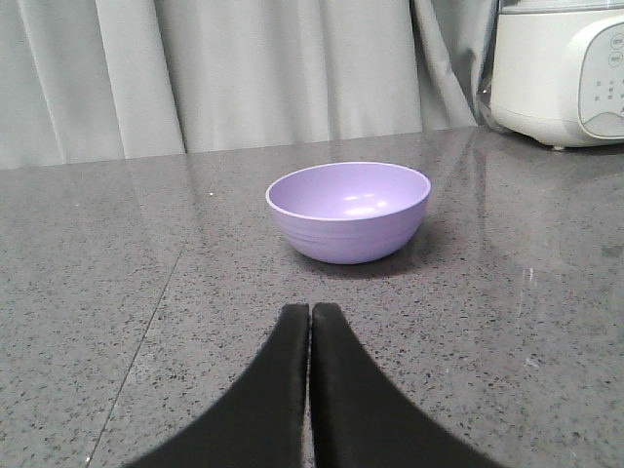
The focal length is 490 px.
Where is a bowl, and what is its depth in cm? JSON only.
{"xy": [350, 209], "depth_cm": 44.9}
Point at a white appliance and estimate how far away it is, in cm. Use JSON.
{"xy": [561, 73], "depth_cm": 56.8}
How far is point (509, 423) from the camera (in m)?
0.24
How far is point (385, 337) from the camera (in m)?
0.31
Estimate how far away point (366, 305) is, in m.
0.34
